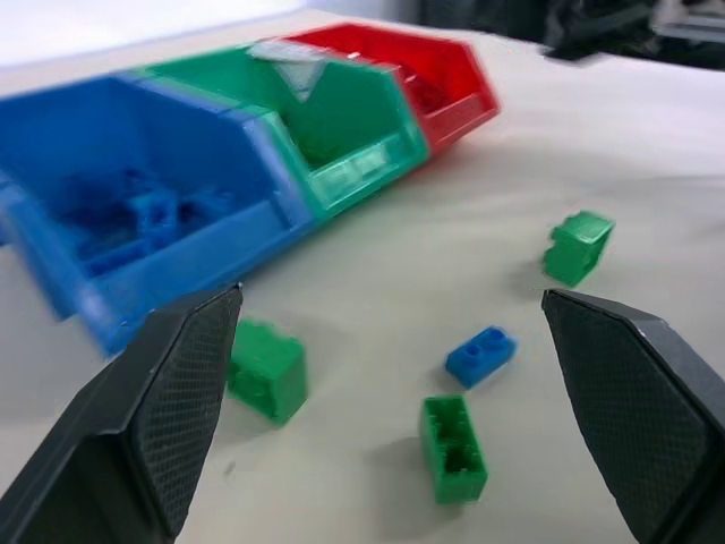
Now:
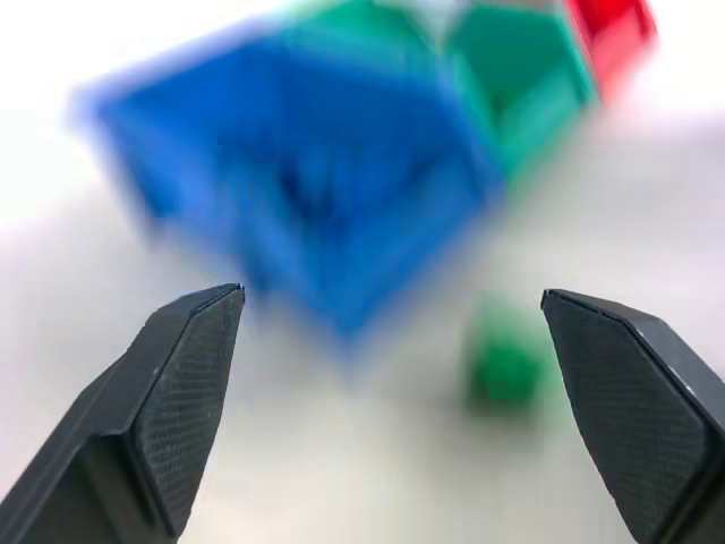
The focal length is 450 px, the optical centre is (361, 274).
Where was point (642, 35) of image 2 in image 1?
[485, 112]
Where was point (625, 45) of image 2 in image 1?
[465, 117]
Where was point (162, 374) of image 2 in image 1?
on the gripper
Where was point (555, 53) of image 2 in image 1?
[390, 117]
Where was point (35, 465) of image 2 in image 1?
on the gripper
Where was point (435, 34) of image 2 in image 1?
[301, 97]
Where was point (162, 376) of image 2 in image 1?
on the gripper
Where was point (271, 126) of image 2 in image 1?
[126, 164]
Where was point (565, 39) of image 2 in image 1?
[396, 105]
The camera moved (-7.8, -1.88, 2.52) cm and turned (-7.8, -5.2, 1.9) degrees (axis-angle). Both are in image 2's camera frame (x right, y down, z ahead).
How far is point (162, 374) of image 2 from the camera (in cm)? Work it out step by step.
Match in image 1: it moves with the camera, so can't triangulate
Depth ~ 6.4 cm
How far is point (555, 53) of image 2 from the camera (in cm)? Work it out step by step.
Match in image 1: (390, 117)
Lens distortion: small
Corrected for the turn = (390, 117) rotated by (7.8, 5.2, -1.9) degrees = (428, 41)
Disparity in x = 428 - 555 = -127 px
Pixels from centre = 428 - 361 = 67 px
Depth = (focal length * move right - pixels from centre * move ahead) / disparity = (450 * (-7.8) - 67 * 2.52) / (-127) = (-3510 - 168.84) / (-127) = -3678.84 / (-127) = 29.0 cm
